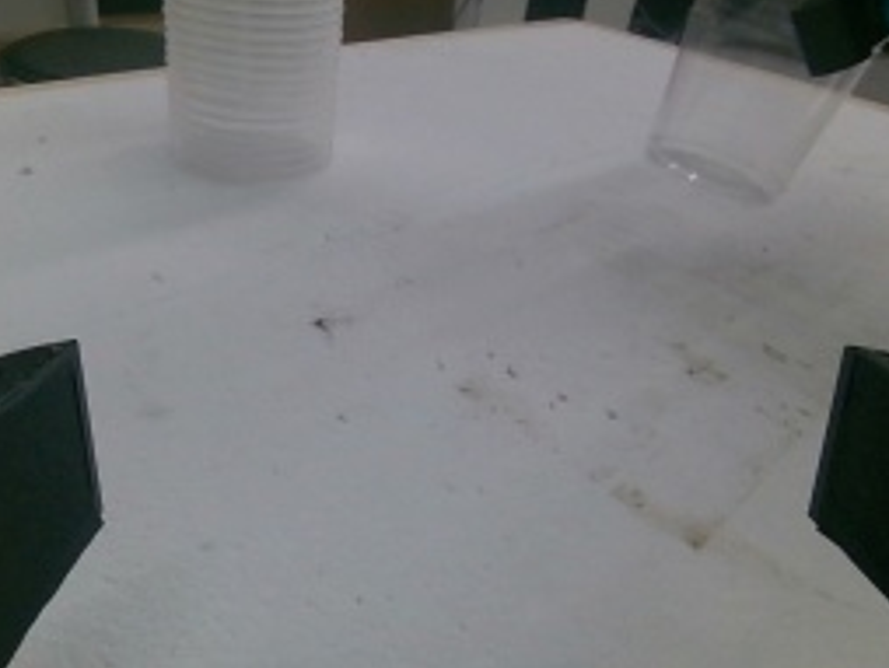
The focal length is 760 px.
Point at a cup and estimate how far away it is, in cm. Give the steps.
Position in the image: (747, 110)
Endpoints: (684, 31), (850, 86)
Apparent span = sqrt((850 - 684)^2 + (86 - 31)^2) = 175 px
Actual span ≈ 5.7 cm
Depth = focal length * actual span / apparent span = 760 * 5.7 / 175 = 24.8 cm
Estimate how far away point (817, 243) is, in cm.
32.8
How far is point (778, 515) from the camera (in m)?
0.186
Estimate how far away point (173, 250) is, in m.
0.261
